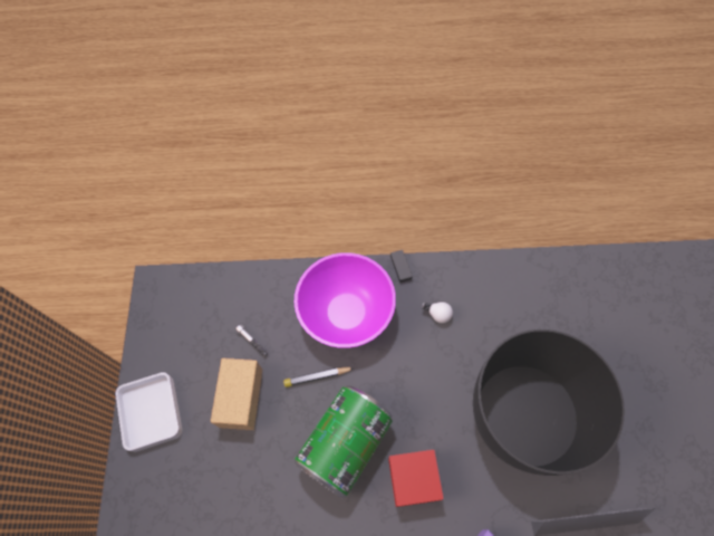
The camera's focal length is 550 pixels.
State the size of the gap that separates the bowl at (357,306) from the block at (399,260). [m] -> 0.033
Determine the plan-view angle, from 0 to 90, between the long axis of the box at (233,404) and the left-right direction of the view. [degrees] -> 86
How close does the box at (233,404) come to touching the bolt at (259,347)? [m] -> 0.016
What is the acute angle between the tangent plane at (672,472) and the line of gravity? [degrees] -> 90
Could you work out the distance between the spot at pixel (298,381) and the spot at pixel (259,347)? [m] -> 0.071
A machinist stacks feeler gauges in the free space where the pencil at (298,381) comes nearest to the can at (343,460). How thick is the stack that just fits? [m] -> 0.031
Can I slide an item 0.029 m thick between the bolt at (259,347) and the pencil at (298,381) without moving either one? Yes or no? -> Yes
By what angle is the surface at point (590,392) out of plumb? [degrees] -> 10
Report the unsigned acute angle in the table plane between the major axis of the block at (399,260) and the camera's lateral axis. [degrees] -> 74
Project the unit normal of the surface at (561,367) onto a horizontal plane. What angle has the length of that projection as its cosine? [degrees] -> 13
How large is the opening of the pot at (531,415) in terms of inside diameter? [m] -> 0.153
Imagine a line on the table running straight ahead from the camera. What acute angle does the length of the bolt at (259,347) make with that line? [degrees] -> 44
